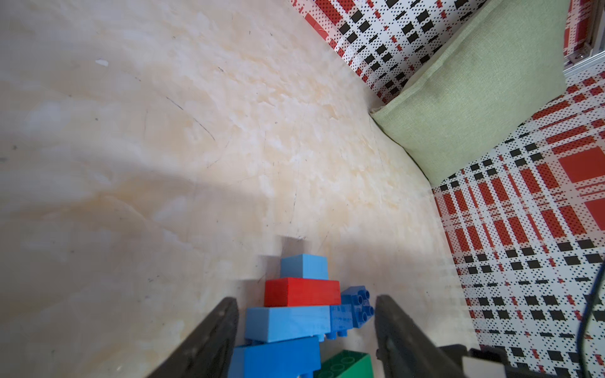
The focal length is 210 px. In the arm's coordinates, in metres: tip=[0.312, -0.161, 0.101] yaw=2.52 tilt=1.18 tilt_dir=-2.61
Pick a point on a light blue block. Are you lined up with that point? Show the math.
Light blue block: at (303, 265)
Where the gripper would land if lowered straight down: (217, 312)
Gap right in the picture ≈ 0.056 m
Gap up in the picture ≈ 0.034 m
Picture right, in the arm's axes = (cos(yaw), sin(yaw)) = (cos(2.52), sin(2.52)) = (-0.813, 0.582)
Picture up, in the arm's axes = (-sin(yaw), cos(yaw)) = (-0.582, -0.813)
Move = gap right × picture right + gap up × picture up = 0.056 × (-0.813, 0.582) + 0.034 × (-0.582, -0.813) = (-0.065, 0.005) m
Goal = tip + move = (0.312, -0.161) + (-0.065, 0.005) = (0.247, -0.156) m
Distance to move = √((-0.065)² + 0.005²) = 0.065 m
Lined up (within 0.02 m)? 0.065 ≥ 0.02, so no
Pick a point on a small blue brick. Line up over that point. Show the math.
Small blue brick: at (341, 312)
Where the gripper would land if lowered straight down: (217, 312)
Gap right in the picture ≈ 0.103 m
Gap up in the picture ≈ 0.002 m
Picture right, in the arm's axes = (cos(yaw), sin(yaw)) = (cos(2.52), sin(2.52)) = (-0.813, 0.582)
Picture up, in the arm's axes = (-sin(yaw), cos(yaw)) = (-0.582, -0.813)
Move = gap right × picture right + gap up × picture up = 0.103 × (-0.813, 0.582) + 0.002 × (-0.582, -0.813) = (-0.085, 0.058) m
Goal = tip + move = (0.312, -0.161) + (-0.085, 0.058) = (0.227, -0.103) m
Distance to move = √((-0.085)² + 0.058²) = 0.103 m
Lined up already (within 0.02 m)? 0.103 ≥ 0.02, so no
